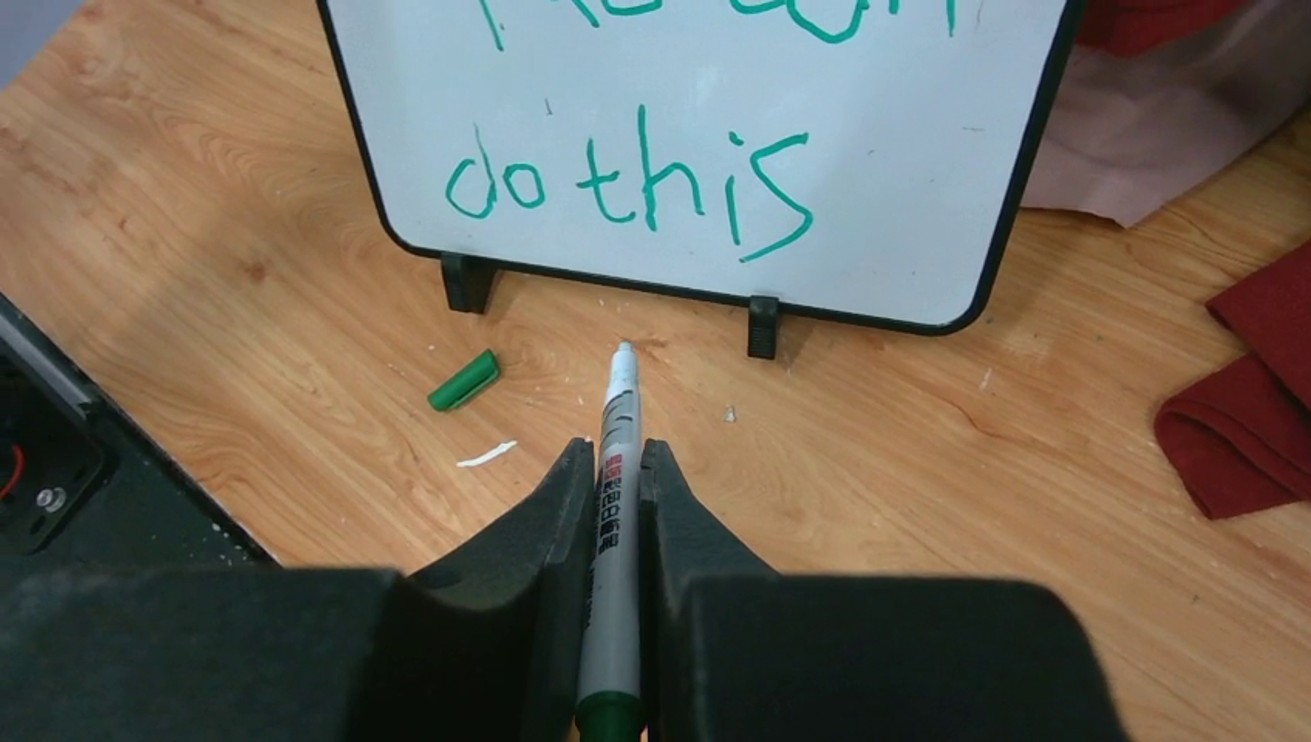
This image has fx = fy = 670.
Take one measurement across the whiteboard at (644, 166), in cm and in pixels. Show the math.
Real size: about 29.4 cm
Opposite edges: (367, 166), (1028, 166)
Size in pixels = 1028 - 367 = 661 px
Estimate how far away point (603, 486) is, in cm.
12.7
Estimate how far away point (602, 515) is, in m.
0.117
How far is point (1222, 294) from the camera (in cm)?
27.6
